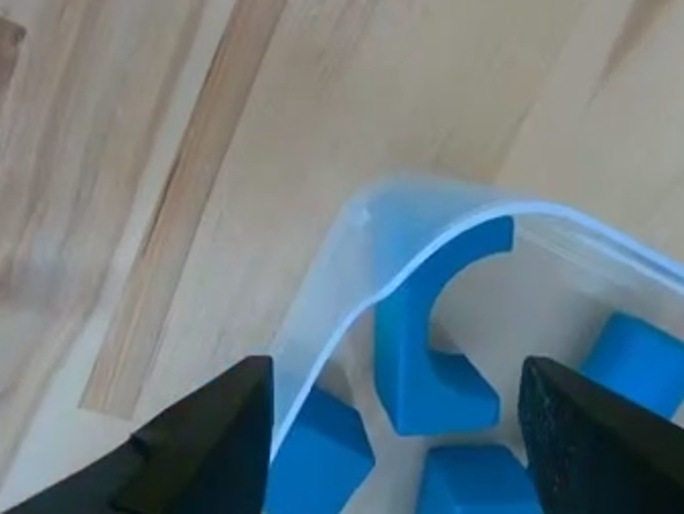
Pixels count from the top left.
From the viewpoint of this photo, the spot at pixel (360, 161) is 0.191 m away.
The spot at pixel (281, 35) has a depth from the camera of 0.176 m.
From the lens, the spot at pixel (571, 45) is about 0.191 m away.
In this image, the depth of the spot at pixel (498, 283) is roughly 0.211 m.
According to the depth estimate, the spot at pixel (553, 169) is 0.202 m from the camera.
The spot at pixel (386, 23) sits 0.180 m from the camera.
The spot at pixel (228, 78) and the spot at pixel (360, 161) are 0.043 m apart.
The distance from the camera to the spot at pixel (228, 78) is 0.177 m.
